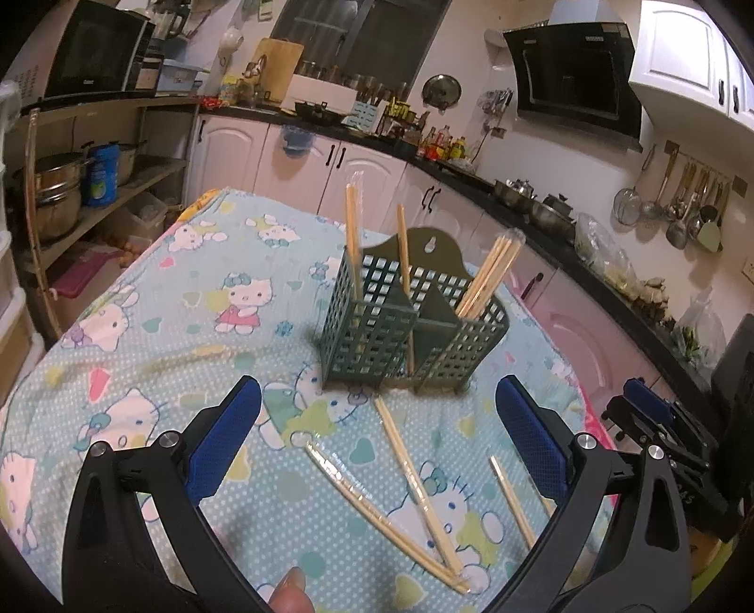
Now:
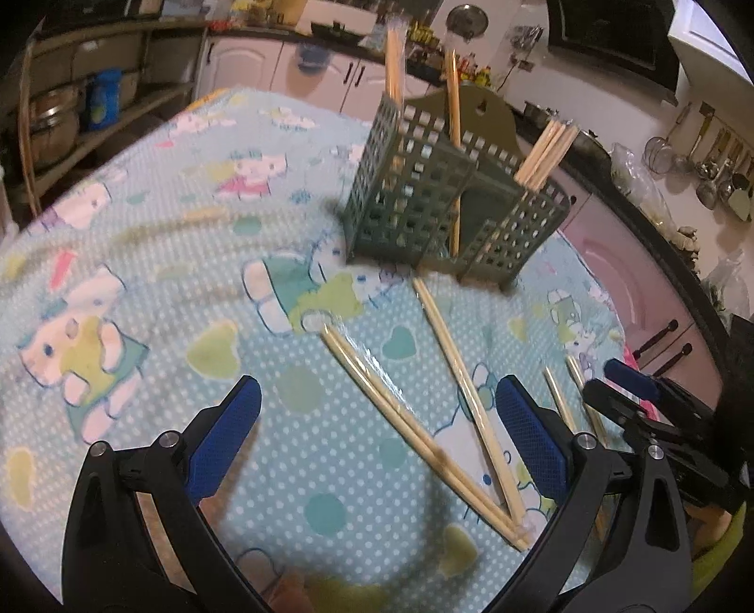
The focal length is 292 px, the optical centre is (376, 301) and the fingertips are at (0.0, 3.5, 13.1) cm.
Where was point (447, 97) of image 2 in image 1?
[399, 244]
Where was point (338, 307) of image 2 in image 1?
[316, 427]
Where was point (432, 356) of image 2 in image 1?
[388, 459]
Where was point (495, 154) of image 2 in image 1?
[445, 281]
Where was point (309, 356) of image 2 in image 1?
[297, 464]
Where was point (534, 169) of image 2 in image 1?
[479, 291]
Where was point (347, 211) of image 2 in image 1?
[322, 340]
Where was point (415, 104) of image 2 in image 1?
[373, 253]
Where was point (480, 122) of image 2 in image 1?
[430, 257]
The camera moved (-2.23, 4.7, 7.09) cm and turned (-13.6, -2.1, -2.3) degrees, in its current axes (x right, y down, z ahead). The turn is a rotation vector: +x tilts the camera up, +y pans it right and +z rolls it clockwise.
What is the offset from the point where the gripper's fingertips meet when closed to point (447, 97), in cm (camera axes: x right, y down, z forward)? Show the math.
In image 1: (399, 244)
Lens distortion: too large to triangulate
Depth by eye ≈ 18.8 cm
Right of the camera ≈ 5.8 cm
Down from the camera ≈ -16.4 cm
From the fingertips = (right, down, depth) − fingertips = (5.8, -16.4, 18.8) − (0.0, 3.5, 13.1) = (5.8, -19.9, 5.7) cm
Between the fingers? no
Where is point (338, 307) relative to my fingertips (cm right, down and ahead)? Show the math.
In image 1: (316, 427)
Lens distortion: too large to triangulate
Depth by eye ≈ 18.7 cm
Right of the camera = (x − centre x) × depth / focal length = (338 − 376) × 18.7 / 292 = -2.4 cm
Down from the camera = (y − centre y) × depth / focal length = (307 − 301) × 18.7 / 292 = 0.4 cm
From the fingertips = (right, down, depth) − fingertips = (-2.4, 0.4, 18.7) − (0.0, 3.5, 13.1) = (-2.4, -3.1, 5.6) cm
Between the fingers? no
